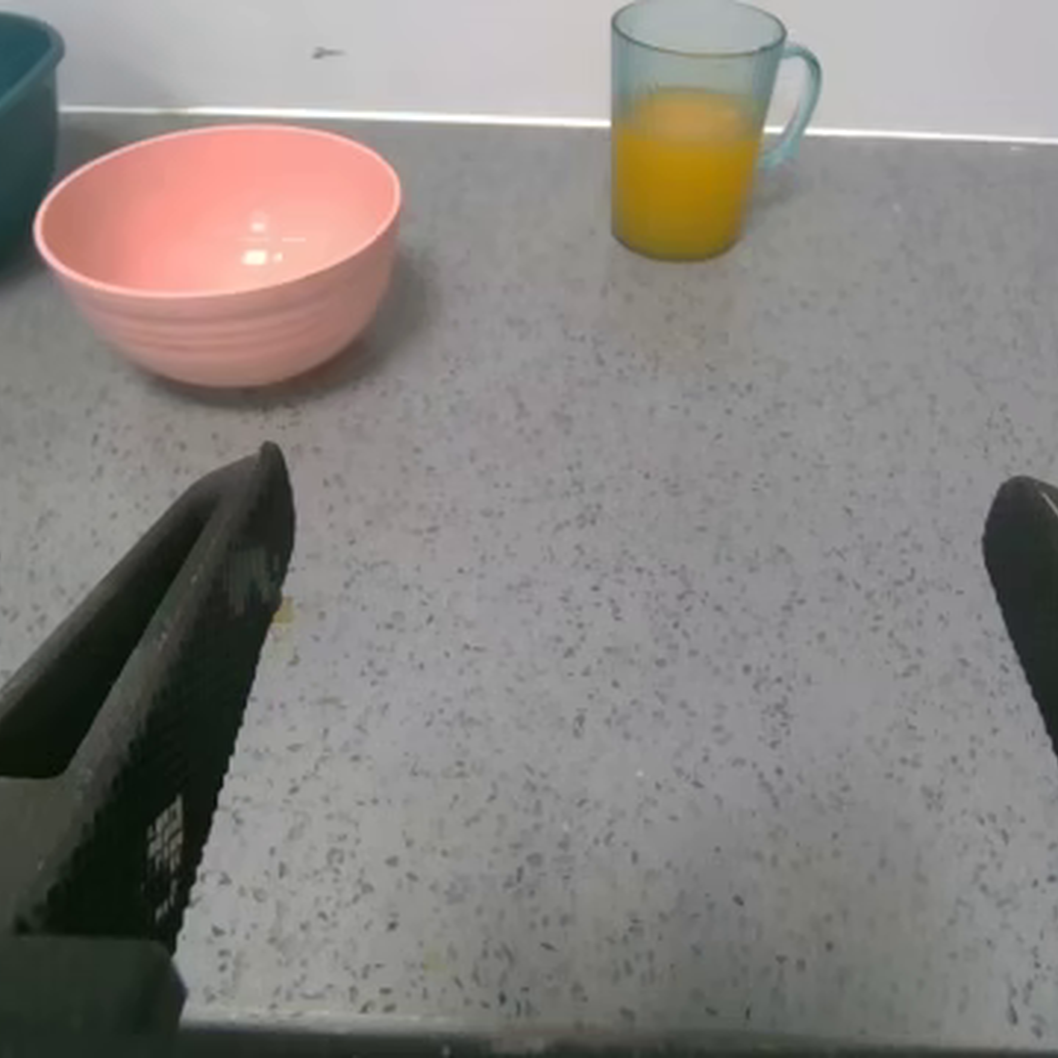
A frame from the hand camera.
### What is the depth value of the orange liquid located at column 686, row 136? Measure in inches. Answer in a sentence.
The depth of the orange liquid located at column 686, row 136 is 18.1 inches.

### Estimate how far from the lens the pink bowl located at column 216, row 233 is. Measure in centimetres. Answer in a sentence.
The pink bowl located at column 216, row 233 lies at roughly 45.8 centimetres from the camera.

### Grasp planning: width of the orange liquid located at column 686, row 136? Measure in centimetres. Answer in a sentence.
The true width of the orange liquid located at column 686, row 136 is 7.0 centimetres.

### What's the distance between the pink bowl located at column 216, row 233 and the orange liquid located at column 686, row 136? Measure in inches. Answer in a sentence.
The orange liquid located at column 686, row 136 lies at a distance from the pink bowl located at column 216, row 233 of about 9.1 inches.

